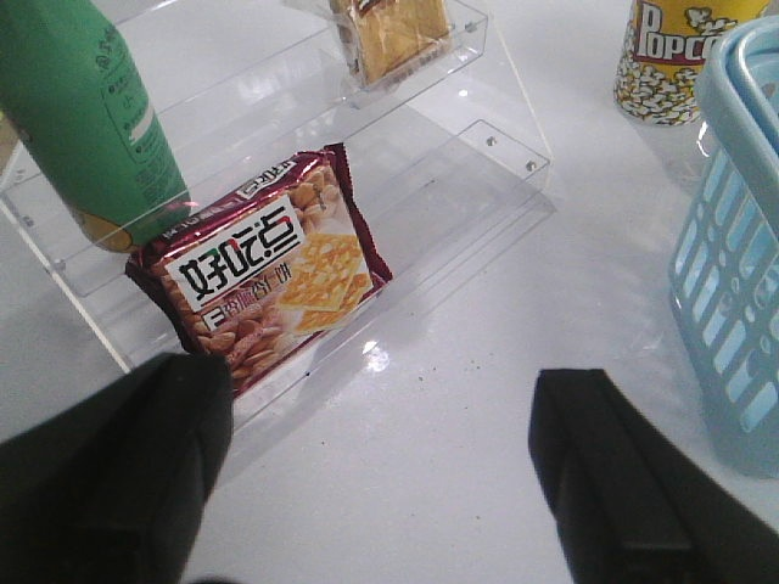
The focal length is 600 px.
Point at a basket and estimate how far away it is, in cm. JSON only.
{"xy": [723, 270], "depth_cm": 35.0}
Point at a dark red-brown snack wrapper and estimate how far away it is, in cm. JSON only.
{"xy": [272, 268], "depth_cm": 36.1}
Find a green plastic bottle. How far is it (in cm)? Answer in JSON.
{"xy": [74, 97], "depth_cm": 27.6}
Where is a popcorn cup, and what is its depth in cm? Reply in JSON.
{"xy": [672, 35], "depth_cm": 48.4}
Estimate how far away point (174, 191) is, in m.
0.352
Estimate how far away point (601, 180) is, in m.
0.517
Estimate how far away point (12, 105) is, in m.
0.276
